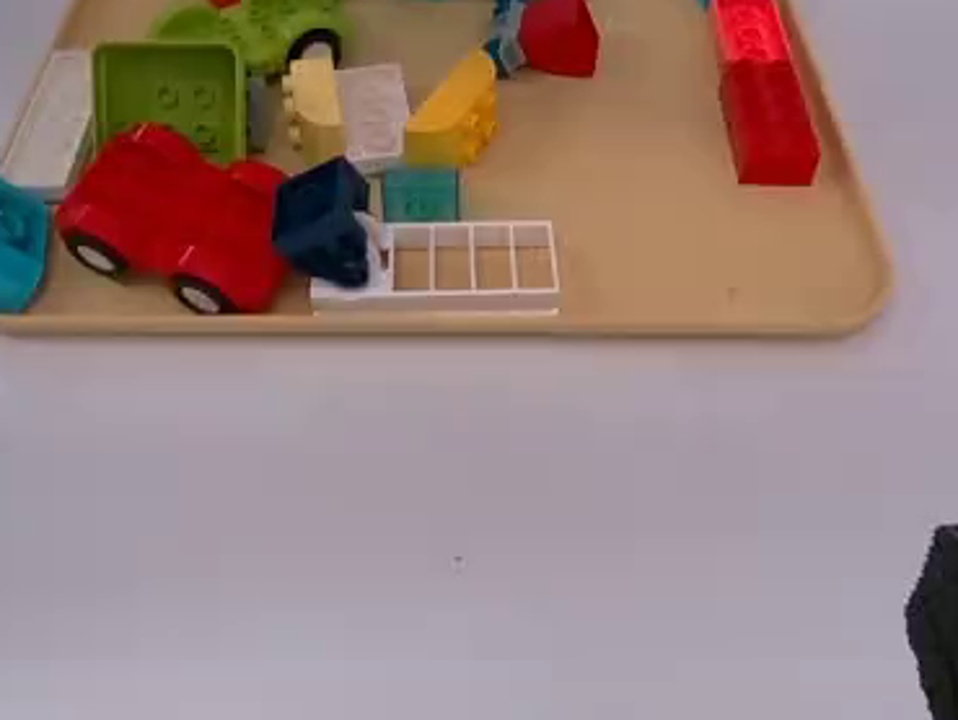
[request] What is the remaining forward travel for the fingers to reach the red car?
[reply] 11.3 inches
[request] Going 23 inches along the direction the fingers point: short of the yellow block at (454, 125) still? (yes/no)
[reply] no
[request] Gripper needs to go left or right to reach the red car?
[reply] left
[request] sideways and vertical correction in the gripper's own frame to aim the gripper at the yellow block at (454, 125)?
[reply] 0.3 inches right / 3.2 inches down
